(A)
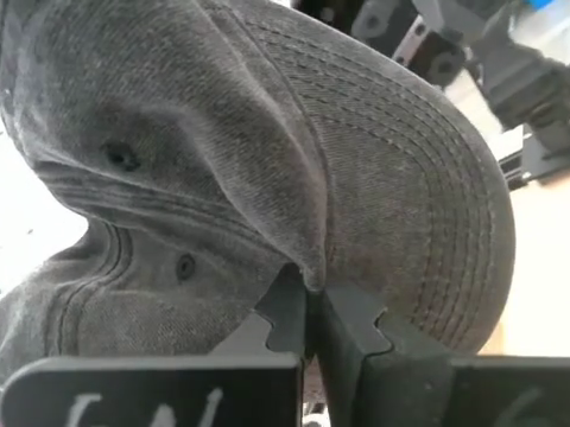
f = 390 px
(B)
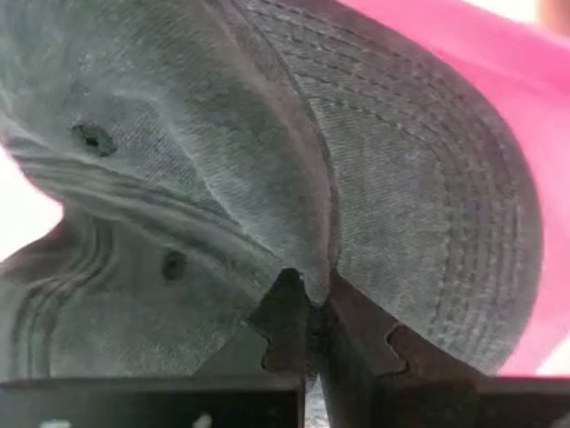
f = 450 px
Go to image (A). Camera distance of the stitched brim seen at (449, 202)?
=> Roughly 0.111 metres.
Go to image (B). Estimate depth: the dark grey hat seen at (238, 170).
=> Somewhere near 0.096 metres.
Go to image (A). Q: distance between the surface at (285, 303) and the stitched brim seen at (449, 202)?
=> Looks like 0.061 metres.
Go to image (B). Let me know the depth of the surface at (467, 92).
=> Maybe 0.109 metres.
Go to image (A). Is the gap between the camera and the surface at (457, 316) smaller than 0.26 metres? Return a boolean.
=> true
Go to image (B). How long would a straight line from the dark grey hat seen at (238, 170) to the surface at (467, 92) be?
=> Approximately 0.059 metres.
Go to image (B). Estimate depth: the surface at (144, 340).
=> Approximately 0.116 metres.
